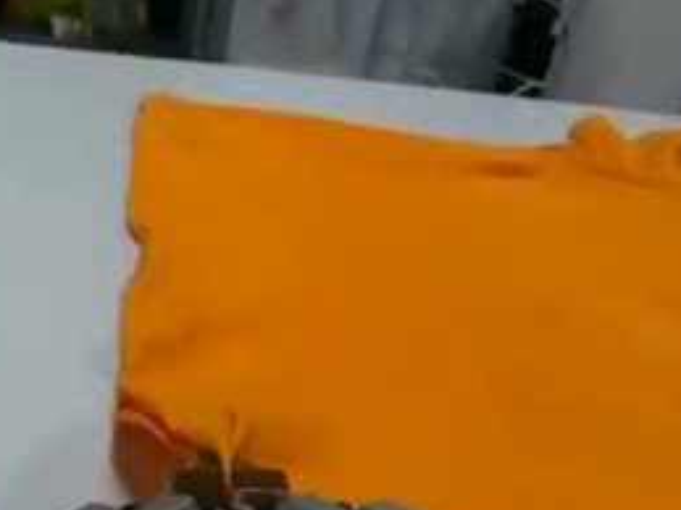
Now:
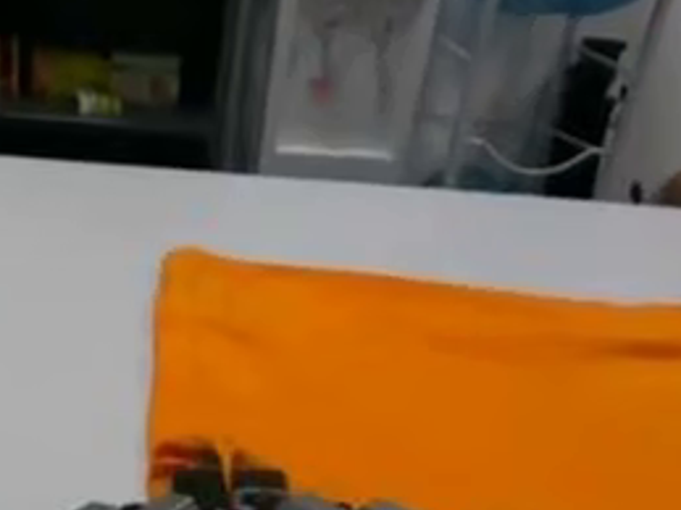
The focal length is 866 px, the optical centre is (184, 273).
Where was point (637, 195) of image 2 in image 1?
hidden
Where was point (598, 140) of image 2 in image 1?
[540, 75]
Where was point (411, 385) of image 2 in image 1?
[330, 207]
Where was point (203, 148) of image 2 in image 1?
hidden
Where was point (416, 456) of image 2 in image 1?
[329, 247]
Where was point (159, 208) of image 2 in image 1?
[135, 86]
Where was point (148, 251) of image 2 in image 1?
[127, 114]
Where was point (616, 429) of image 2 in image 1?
[482, 240]
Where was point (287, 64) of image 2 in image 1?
out of view
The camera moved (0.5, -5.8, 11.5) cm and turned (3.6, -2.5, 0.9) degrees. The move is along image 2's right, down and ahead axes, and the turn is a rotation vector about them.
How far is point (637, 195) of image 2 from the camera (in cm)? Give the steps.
Same point in image 1: hidden, so can't triangulate
Depth by eye ≈ 198.8 cm
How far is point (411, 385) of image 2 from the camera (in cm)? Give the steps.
Same point in image 1: (330, 207)
Lens distortion: small
With the camera's turn undone = (330, 207) rotated by (-3.6, 2.5, -0.9) degrees = (368, 259)
Parallax in y = 259 − 385 = -126 px
Pixels from centre = 259 − 273 = -14 px
Depth = (focal length × move down − pixels from centre × move ahead) ÷ parallax = (866 × (-5.8) − (-14) × 11.5) ÷ (-126) = (-5022.8 − (-161)) ÷ (-126) = -4861.8 ÷ (-126) = 38.6 cm
